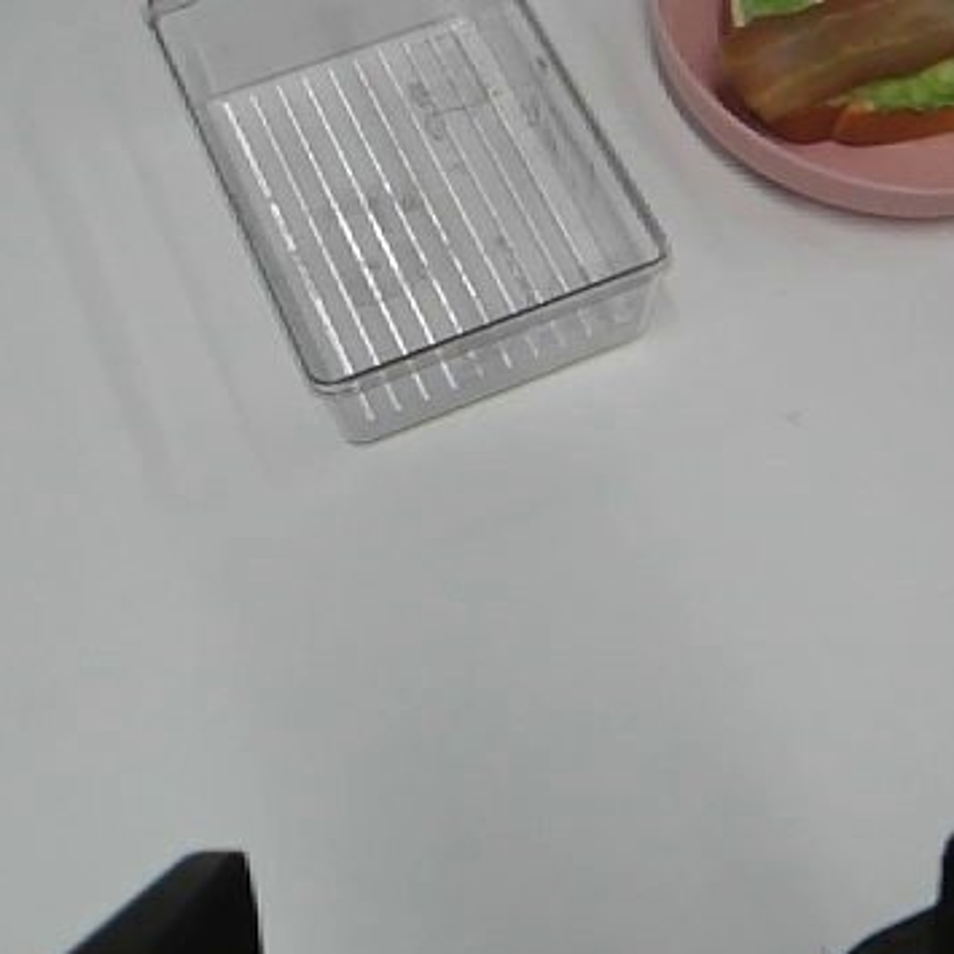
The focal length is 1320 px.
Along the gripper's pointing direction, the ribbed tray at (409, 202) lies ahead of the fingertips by 43.9 centimeters.
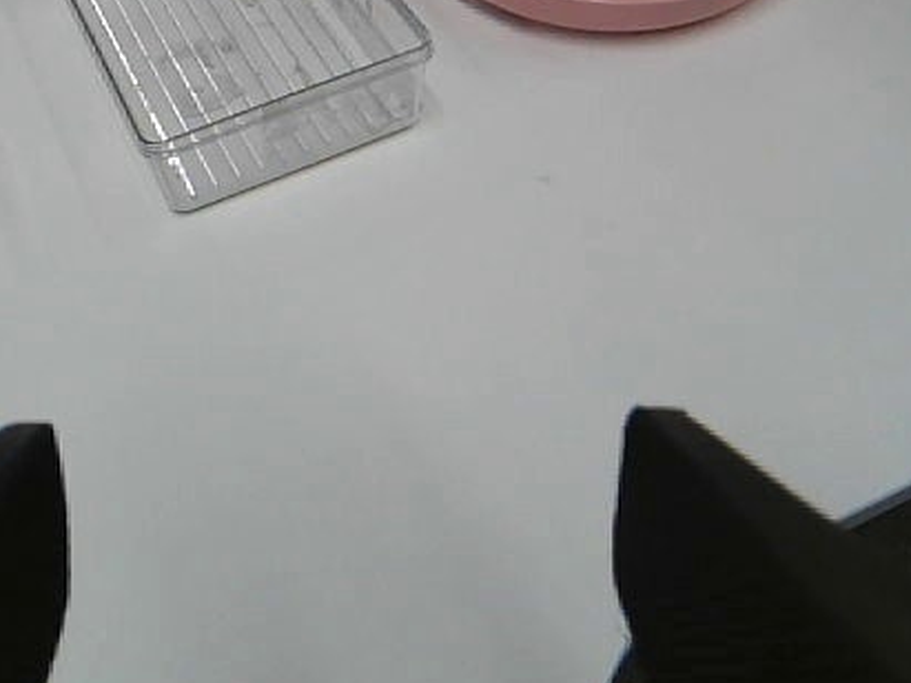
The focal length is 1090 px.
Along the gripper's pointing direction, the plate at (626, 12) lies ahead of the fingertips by 40.6 centimeters.
